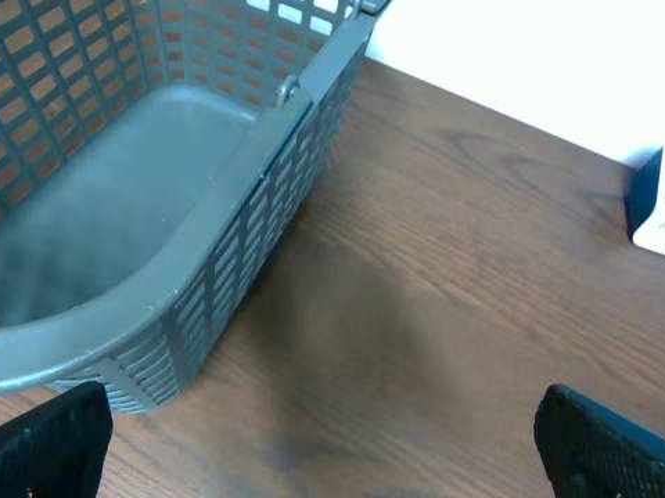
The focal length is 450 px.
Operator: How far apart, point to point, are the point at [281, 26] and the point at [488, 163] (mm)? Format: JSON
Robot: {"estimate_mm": 323}
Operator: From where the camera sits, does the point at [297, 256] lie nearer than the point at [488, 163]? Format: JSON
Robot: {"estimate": true}
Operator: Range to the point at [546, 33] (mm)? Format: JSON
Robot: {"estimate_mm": 570}
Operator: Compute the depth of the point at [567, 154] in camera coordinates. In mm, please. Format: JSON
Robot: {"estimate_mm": 643}
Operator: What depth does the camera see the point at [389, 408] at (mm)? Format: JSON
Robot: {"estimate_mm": 413}
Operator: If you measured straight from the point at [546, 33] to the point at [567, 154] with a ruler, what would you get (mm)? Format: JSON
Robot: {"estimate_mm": 168}
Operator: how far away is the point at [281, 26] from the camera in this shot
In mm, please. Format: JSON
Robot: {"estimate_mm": 443}
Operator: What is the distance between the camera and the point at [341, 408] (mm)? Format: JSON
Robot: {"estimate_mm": 405}
